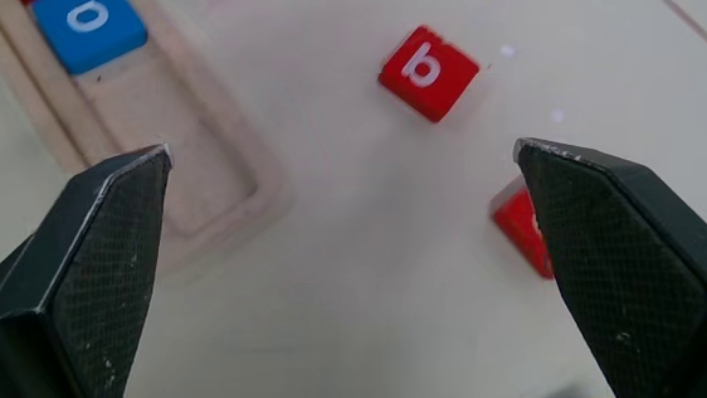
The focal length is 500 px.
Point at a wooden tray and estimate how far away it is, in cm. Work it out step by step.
Position in the image: (157, 95)
Edge pixels: (32, 121), (166, 18)
Apparent span = √((166 − 32)² + (121 − 18)²) = 169 px
Real span ≈ 6.3 cm
Depth = focal length × real span ÷ apparent span = 500 × 6.3 ÷ 169 = 18.6 cm
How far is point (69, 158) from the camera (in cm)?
16.8
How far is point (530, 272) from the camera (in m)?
0.175
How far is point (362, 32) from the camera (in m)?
0.207
